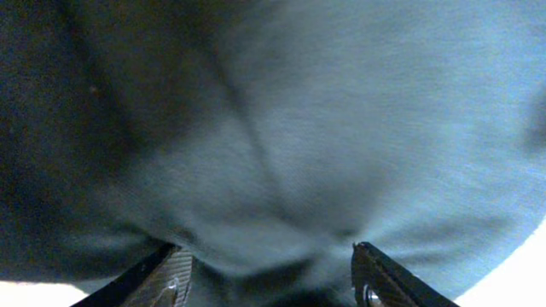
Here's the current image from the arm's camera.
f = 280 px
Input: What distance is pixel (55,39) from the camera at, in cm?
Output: 7.3 cm or so.
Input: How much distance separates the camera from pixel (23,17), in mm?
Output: 70 mm.
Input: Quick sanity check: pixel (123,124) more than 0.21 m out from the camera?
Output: no
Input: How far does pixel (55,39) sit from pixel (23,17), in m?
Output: roughly 0.008 m
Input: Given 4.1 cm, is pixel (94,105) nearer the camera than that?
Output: no
